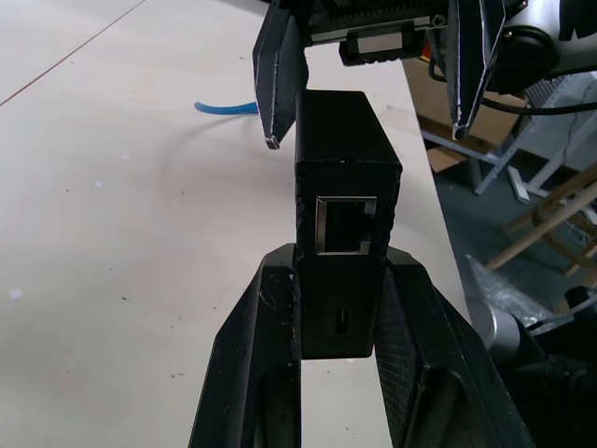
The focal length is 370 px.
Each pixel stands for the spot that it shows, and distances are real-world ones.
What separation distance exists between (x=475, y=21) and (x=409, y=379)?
0.095 m

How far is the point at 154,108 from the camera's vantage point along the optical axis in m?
0.323

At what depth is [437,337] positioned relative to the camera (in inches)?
2.49

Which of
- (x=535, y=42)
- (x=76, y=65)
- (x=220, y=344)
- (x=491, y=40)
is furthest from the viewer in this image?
(x=76, y=65)

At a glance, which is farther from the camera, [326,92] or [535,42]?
[535,42]

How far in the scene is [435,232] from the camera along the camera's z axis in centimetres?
30.9

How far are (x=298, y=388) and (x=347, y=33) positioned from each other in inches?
5.21

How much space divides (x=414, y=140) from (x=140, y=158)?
27.8cm

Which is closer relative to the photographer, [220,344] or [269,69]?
[220,344]

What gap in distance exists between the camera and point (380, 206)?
0.076 metres

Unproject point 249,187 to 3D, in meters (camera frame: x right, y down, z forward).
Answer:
(-0.038, -0.030, 0.285)

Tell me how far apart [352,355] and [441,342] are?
0.125 feet

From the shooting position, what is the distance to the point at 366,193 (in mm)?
75

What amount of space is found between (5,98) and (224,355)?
1.098 feet

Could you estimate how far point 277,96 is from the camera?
0.355ft

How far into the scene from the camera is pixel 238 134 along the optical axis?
0.327 meters

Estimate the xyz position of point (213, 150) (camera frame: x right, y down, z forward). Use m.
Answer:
(-0.071, -0.062, 0.304)

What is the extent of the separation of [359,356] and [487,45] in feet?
0.295

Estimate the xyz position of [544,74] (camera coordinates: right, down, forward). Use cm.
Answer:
(17.2, -10.6, 25.4)

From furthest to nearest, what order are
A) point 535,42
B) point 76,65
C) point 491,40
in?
point 76,65 → point 535,42 → point 491,40

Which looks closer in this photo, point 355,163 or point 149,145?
point 355,163

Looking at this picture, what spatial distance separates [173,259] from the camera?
0.226 m

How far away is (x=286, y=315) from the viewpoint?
0.068m
